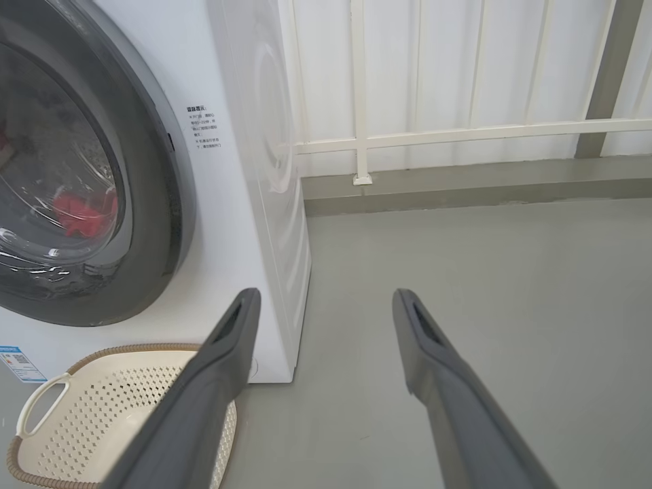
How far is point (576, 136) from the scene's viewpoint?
4.523 feet

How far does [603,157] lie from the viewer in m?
1.368

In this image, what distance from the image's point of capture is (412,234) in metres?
1.123

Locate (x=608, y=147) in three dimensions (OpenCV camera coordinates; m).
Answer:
(1.136, -0.389, 1.372)

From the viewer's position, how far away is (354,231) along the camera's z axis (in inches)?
46.57

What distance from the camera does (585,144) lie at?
4.532 ft

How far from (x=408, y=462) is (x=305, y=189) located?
41.92 inches

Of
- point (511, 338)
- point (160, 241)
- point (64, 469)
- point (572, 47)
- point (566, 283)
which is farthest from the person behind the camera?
point (572, 47)

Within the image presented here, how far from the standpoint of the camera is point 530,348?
26.06 inches

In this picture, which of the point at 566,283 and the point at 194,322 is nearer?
the point at 194,322

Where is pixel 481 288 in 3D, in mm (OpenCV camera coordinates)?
(389, 114, 842)

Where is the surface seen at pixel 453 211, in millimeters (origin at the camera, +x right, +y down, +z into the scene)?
(465, -118, 1250)

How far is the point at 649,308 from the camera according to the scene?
2.371ft

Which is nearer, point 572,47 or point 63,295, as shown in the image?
point 63,295

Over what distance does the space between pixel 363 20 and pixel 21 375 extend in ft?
4.551

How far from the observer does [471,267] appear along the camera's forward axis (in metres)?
0.926

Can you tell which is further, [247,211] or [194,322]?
[194,322]

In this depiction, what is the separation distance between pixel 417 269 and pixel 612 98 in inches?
38.51

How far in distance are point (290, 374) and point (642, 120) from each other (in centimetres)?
145.5

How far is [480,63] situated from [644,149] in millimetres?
747

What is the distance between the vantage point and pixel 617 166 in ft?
4.165

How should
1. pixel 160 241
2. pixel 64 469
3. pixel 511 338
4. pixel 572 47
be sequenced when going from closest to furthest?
pixel 160 241, pixel 64 469, pixel 511 338, pixel 572 47

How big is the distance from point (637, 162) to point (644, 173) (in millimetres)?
137
